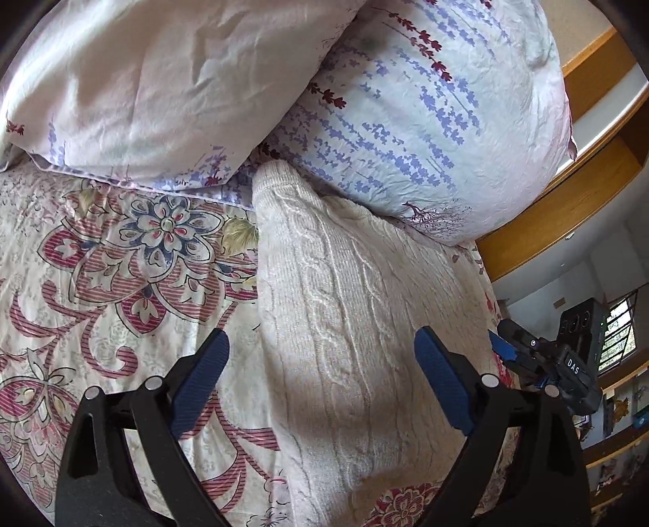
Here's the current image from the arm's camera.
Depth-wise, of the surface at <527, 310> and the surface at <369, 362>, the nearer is the surface at <369, 362>.
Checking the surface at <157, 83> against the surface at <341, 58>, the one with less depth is the surface at <157, 83>.
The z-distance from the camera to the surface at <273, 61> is 0.094 meters.
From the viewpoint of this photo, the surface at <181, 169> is 0.126 meters away.
